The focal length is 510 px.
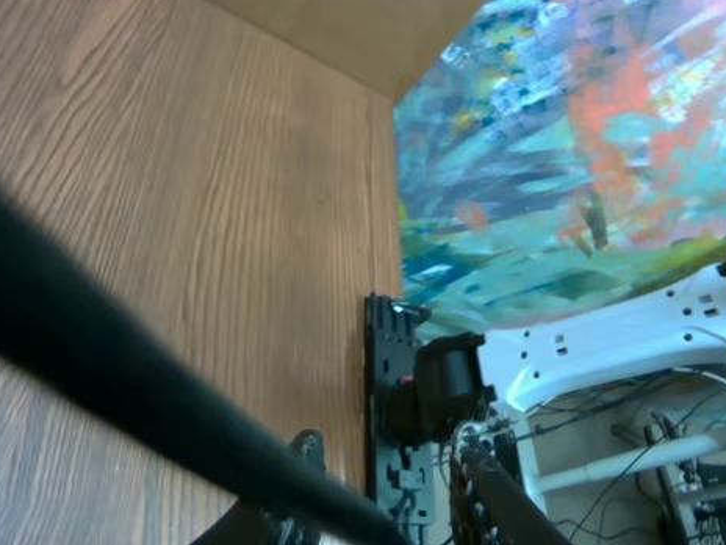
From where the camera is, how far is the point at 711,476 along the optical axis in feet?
6.68

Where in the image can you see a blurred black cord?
(82, 354)

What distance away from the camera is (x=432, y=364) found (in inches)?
17.41

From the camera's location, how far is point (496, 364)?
40.6 centimetres

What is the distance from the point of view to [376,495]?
18.90 inches

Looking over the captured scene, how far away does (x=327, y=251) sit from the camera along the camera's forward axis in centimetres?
62.7

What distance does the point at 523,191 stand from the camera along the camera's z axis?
3.555 ft

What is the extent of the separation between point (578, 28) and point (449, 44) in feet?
0.65

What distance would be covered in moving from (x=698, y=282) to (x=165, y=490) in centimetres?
43.8

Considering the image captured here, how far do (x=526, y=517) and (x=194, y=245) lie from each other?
0.51 meters

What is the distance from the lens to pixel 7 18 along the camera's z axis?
54.3 centimetres

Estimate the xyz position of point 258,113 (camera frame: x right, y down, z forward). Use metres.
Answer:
(-0.135, -0.208, 0.677)

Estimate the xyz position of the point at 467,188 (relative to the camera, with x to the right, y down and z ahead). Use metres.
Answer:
(0.223, -0.179, 1.078)

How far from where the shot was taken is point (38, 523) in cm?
36.4

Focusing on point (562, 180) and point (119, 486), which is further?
point (562, 180)

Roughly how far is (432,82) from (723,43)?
472 mm

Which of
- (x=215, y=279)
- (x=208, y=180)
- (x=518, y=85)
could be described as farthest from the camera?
(x=518, y=85)

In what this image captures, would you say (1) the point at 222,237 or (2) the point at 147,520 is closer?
(2) the point at 147,520
